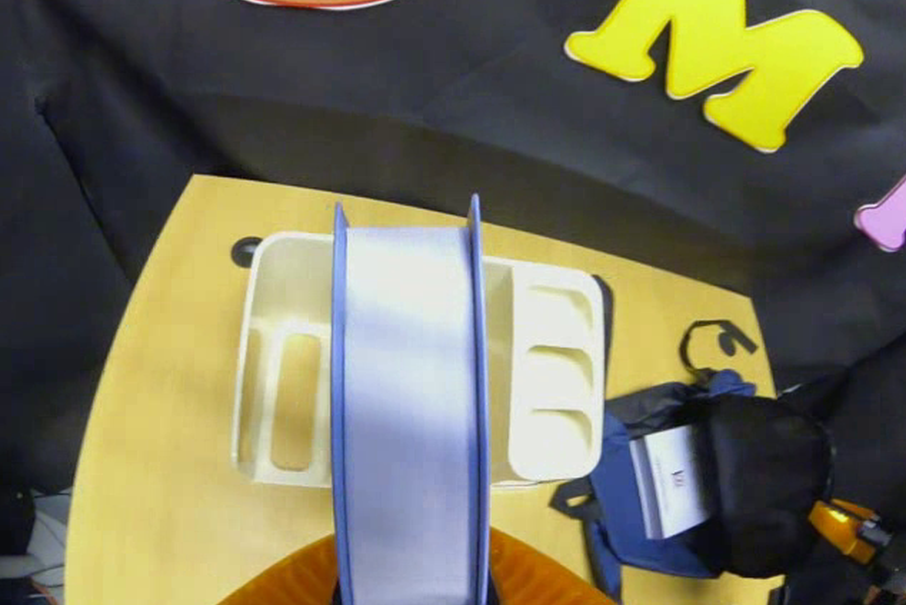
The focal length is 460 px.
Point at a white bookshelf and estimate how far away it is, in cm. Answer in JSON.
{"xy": [287, 379], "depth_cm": 51.2}
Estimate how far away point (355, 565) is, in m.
0.099
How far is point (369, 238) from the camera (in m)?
0.117
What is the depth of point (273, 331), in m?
0.520
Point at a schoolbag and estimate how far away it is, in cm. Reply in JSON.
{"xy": [652, 494], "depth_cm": 52.8}
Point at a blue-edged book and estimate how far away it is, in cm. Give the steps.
Position in the image: (409, 451)
Edge pixels: (332, 471), (489, 467)
Size in the image = sqrt((489 - 332)**2 + (471 - 467)**2) = 157 px
Actual size ~ 3.7 cm
Depth = focal length * actual size / size in the image = 460 * 3.7 / 157 = 10.8 cm
